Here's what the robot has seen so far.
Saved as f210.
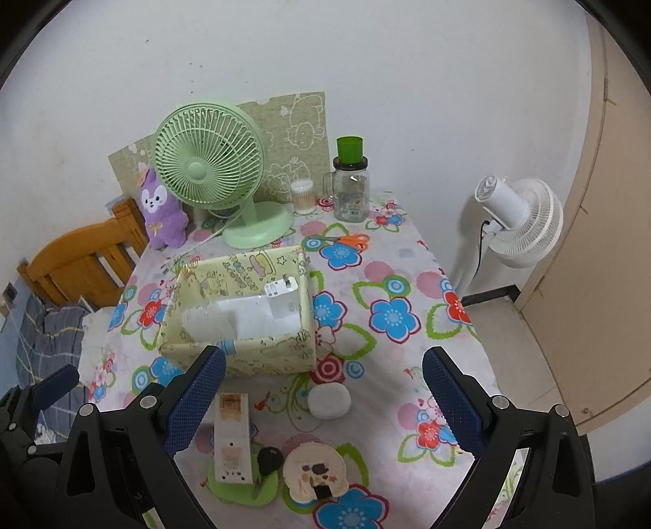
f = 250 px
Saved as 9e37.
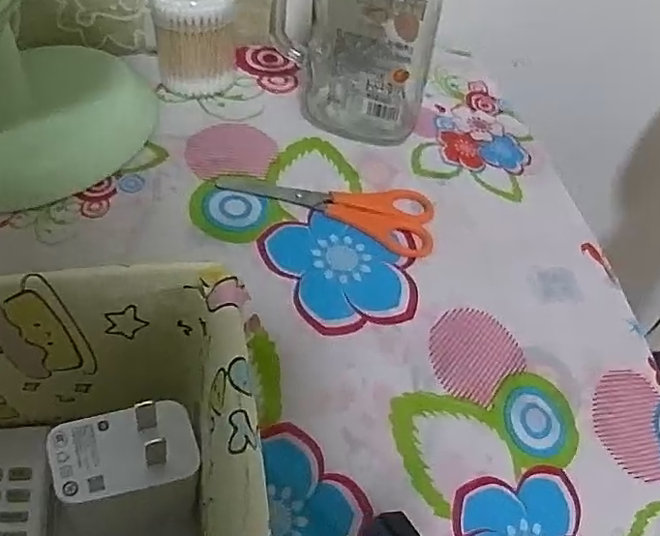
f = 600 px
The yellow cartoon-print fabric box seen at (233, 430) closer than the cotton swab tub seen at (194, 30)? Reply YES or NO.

YES.

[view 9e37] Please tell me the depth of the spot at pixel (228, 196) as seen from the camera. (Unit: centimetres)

33.7 centimeters.

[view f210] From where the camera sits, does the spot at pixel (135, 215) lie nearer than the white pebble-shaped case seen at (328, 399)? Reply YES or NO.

NO.

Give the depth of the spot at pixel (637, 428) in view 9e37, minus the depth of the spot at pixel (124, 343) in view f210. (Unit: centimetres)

-9.1 centimeters.

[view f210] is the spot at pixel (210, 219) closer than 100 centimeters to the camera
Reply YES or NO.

YES.

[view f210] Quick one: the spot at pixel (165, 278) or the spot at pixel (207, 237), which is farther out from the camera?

The spot at pixel (207, 237).

